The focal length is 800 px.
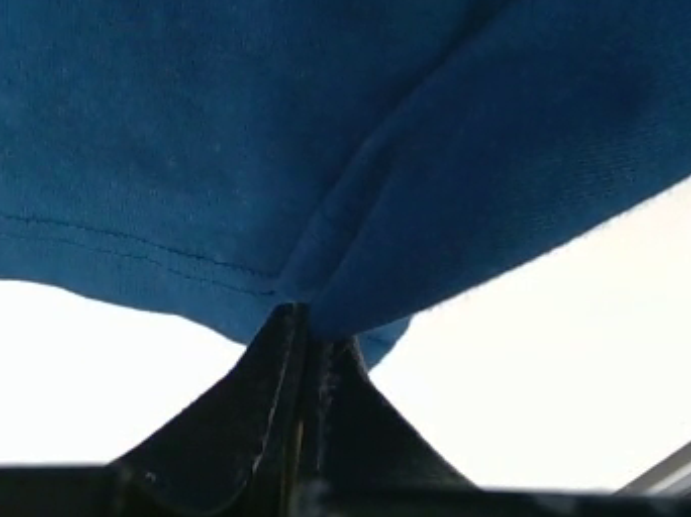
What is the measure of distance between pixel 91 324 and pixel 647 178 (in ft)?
0.472

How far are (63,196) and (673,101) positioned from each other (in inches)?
4.70

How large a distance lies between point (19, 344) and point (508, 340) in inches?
5.14

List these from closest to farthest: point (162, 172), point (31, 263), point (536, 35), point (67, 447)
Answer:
1. point (536, 35)
2. point (162, 172)
3. point (31, 263)
4. point (67, 447)

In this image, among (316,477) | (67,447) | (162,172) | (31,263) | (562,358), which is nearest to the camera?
(316,477)

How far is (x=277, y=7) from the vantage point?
13.2 cm

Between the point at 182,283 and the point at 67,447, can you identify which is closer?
the point at 182,283

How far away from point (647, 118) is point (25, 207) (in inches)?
4.92

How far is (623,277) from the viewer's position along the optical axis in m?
0.179

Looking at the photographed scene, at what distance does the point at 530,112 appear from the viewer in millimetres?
126

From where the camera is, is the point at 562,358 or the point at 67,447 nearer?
the point at 562,358

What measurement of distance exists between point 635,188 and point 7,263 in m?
0.137

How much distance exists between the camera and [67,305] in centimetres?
20.2

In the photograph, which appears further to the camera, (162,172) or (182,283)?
(182,283)

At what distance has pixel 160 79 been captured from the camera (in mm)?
145

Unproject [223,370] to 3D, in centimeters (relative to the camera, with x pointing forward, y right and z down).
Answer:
(21.8, -3.4, 3.1)

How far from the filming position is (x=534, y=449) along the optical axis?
0.238 metres

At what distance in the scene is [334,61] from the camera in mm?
138

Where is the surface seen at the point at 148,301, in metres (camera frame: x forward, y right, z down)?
(0.189, -0.047, 0.010)

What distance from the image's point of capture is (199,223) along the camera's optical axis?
0.171 m

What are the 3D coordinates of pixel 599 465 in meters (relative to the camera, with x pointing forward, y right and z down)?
(0.243, 0.077, 0.063)

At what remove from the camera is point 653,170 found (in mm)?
123

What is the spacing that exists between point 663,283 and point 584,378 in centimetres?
4.1
